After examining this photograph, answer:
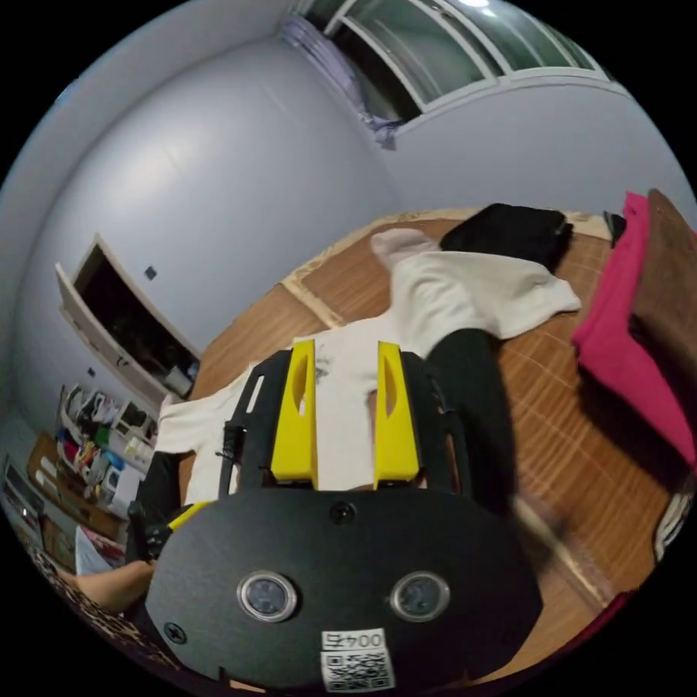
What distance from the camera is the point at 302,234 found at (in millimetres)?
1751

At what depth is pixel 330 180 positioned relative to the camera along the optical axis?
1.57 m

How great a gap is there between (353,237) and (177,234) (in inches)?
64.32

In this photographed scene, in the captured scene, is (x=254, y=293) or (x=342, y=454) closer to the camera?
(x=342, y=454)

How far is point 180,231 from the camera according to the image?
1409 mm

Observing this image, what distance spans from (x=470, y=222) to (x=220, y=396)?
104.0 centimetres

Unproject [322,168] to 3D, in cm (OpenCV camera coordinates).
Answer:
(-22.9, -160.0, 150.2)

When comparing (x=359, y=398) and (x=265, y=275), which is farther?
(x=265, y=275)

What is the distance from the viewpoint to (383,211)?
5.963ft

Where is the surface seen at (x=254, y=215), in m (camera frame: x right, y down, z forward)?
(-0.822, -1.165, 1.564)

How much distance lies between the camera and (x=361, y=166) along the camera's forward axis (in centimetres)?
156.0

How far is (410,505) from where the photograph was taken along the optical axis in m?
0.05

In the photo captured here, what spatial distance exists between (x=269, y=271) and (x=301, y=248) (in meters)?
0.36

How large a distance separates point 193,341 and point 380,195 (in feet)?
7.91

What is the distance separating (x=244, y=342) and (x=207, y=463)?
639 mm

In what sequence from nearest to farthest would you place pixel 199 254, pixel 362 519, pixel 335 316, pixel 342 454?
pixel 362 519 → pixel 342 454 → pixel 335 316 → pixel 199 254

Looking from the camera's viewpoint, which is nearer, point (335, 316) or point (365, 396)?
point (365, 396)

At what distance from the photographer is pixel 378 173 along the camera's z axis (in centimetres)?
162.3

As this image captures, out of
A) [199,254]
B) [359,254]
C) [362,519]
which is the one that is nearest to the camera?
[362,519]

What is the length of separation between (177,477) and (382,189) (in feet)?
8.19

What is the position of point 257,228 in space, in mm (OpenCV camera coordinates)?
(-803, -1062, 1627)

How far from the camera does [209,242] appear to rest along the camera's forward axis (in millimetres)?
1550

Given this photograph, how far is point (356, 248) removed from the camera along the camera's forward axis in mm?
1102
